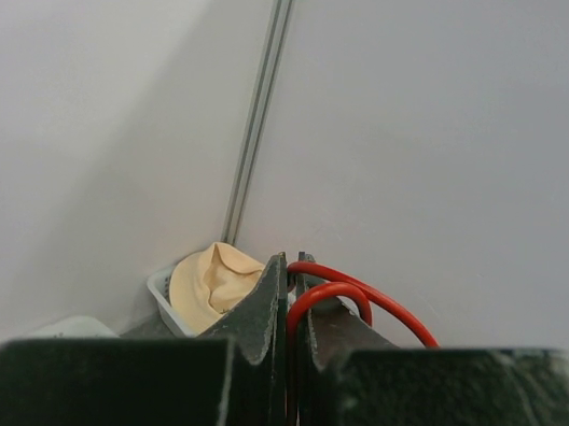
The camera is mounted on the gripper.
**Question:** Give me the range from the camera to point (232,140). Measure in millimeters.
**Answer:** 896mm

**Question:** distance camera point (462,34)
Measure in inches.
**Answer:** 24.9in

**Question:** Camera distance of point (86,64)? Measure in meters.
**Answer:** 0.584m

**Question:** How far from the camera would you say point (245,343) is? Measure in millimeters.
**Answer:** 74mm

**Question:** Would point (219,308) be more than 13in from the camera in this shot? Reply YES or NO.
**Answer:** YES

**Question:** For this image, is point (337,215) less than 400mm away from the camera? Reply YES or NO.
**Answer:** NO

